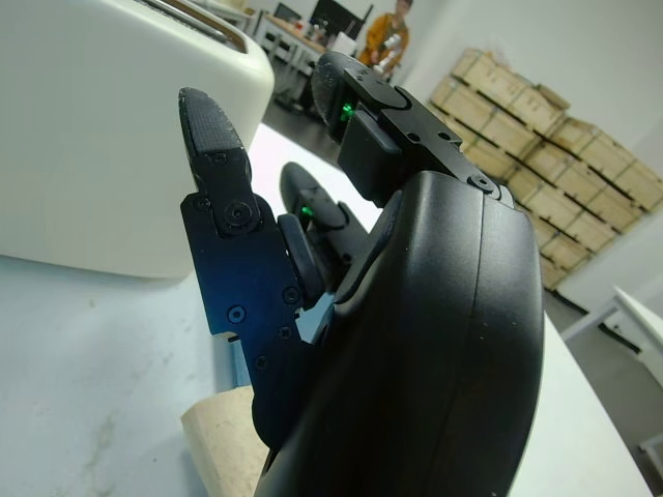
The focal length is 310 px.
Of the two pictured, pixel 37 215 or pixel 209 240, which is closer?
pixel 209 240

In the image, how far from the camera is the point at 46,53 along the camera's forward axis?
13.7 centimetres

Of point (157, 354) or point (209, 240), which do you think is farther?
point (157, 354)

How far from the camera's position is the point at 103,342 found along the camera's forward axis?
204mm

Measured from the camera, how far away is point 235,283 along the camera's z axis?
0.07 meters

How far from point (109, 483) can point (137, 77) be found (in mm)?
206

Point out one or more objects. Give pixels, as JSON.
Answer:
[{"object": "person", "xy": [393, 32]}]

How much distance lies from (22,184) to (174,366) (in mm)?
143

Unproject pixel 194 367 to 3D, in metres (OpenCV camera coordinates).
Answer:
(-0.089, 0.087, 0.217)

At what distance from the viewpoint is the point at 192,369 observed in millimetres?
216

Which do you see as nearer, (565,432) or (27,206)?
(27,206)

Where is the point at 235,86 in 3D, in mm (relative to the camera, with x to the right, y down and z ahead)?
(-45, -83, 165)

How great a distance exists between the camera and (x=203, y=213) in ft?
0.25

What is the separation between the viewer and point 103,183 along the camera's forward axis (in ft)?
0.60

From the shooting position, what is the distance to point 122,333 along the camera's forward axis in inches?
8.34

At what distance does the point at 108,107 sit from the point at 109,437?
0.18 m

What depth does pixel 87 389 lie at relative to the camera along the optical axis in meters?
0.18

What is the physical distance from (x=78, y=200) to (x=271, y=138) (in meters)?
0.45
